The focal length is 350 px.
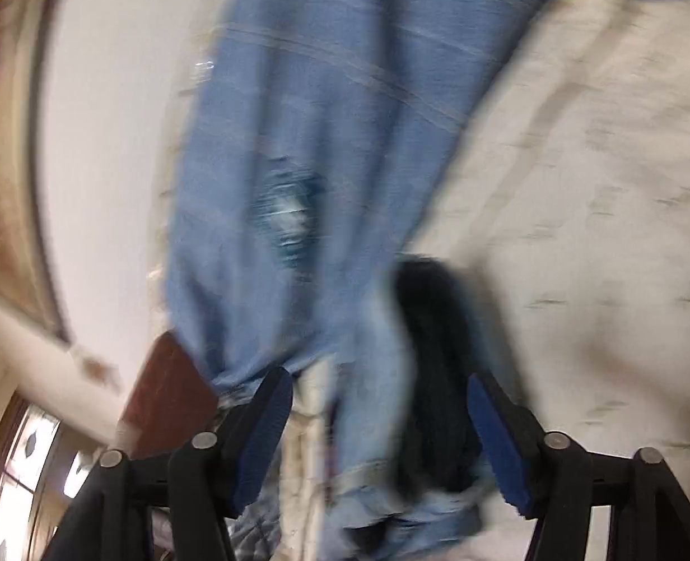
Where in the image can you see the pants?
[370,435]

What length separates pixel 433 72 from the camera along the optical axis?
1.039 ft

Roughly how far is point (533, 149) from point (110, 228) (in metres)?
1.191

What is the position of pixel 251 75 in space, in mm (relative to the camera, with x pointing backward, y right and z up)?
(-415, -139, 289)

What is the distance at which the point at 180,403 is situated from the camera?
1.021 m

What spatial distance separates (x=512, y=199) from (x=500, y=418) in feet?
0.683

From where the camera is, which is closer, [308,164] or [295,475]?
[308,164]

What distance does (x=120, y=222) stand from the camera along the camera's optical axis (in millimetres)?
934

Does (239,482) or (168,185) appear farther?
(168,185)

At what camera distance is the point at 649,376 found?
3.80 inches

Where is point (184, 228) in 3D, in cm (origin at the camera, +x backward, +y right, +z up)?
(-61.8, -31.6, 10.0)

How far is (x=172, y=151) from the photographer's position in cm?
78.3

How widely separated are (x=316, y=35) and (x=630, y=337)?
0.454m

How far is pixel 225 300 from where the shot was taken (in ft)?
2.227

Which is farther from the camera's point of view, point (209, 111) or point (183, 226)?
point (183, 226)

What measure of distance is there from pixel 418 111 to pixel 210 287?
51.8cm

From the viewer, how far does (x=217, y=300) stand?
2.232ft

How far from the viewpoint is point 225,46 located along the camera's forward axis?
41.8 centimetres
